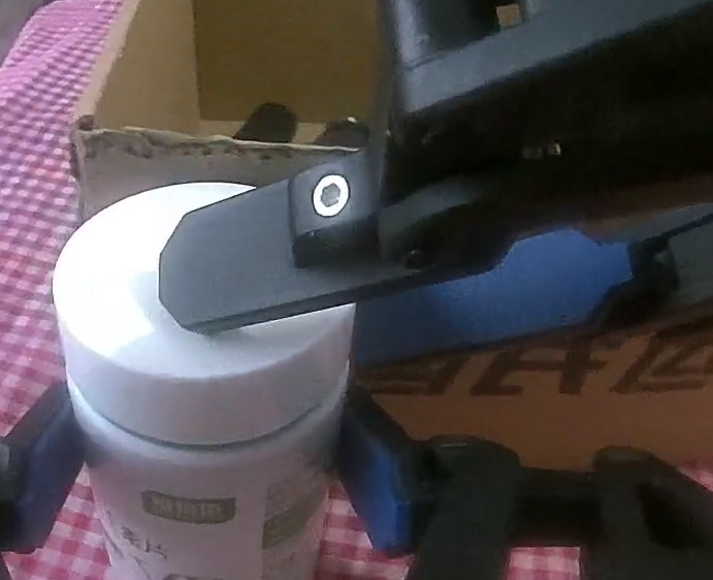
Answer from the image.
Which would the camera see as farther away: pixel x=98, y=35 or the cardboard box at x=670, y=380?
pixel x=98, y=35
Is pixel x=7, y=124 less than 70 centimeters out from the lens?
Yep.
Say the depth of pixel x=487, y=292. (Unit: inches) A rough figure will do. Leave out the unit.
5
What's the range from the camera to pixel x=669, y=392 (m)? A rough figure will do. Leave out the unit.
0.20
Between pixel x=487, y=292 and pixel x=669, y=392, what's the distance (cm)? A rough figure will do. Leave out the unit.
10
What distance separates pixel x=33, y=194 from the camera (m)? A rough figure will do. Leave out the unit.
0.30
